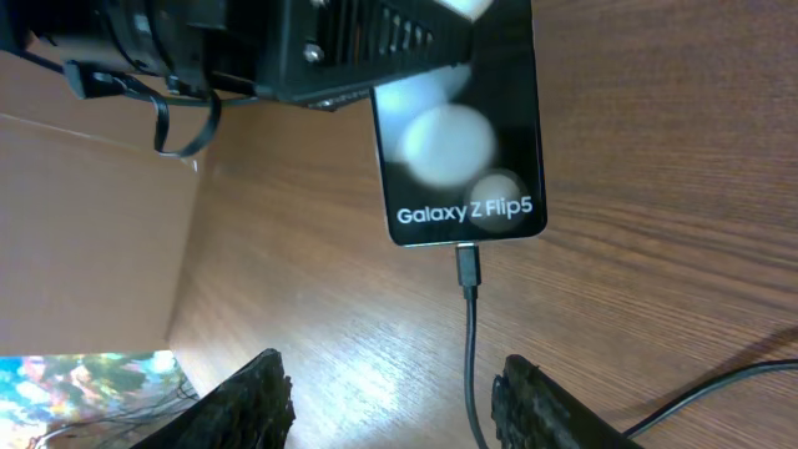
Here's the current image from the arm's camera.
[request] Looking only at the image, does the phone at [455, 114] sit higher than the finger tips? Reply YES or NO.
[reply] YES.
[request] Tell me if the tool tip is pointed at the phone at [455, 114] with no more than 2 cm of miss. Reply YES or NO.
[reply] NO.
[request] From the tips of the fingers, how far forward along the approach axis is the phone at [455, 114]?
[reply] 0.102 m.
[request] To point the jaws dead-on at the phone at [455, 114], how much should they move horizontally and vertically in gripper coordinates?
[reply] Right by 0.025 m / up by 0.042 m.
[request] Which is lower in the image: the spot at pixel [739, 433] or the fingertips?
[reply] The spot at pixel [739, 433].
